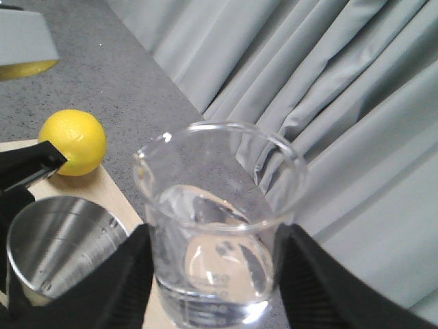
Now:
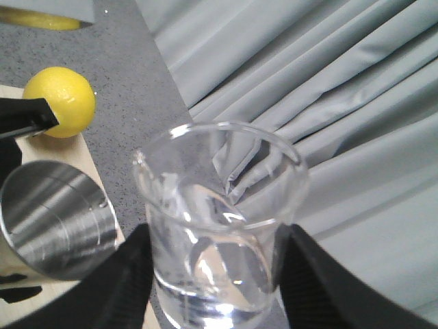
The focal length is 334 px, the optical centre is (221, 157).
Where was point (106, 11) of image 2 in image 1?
[100, 44]
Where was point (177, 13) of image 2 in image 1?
[167, 25]
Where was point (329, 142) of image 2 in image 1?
[349, 108]
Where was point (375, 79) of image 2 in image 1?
[379, 30]
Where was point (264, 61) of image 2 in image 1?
[262, 45]
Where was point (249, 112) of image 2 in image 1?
[261, 100]
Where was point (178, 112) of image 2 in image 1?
[193, 120]
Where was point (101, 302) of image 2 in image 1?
on the gripper
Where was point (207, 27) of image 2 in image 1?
[198, 29]
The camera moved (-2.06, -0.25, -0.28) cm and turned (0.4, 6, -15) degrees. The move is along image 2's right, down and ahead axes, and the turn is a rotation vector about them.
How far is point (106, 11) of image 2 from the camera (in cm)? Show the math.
Match in image 1: (100, 44)
Lens distortion: small
Corrected for the turn = (100, 44) rotated by (-0.4, -6, 15) degrees = (95, 9)
Shift in x = 95 - 106 = -11 px
Pixels from centre = 95 - 221 = -126 px
Depth = (focal length · move right - pixels from centre · move ahead) / shift = (334 · (-2.06) - (-126) · (-0.28)) / (-11) = (-688.04 - 35.28) / (-11) = -723.32 / (-11) = 65.8 cm
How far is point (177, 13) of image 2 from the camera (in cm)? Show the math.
Match in image 1: (167, 25)
Lens distortion: small
Corrected for the turn = (167, 25) rotated by (-0.4, -6, 15) degrees = (168, 11)
Shift in x = 168 - 177 = -9 px, too small to triangulate
Depth by eye ≈ 75.6 cm
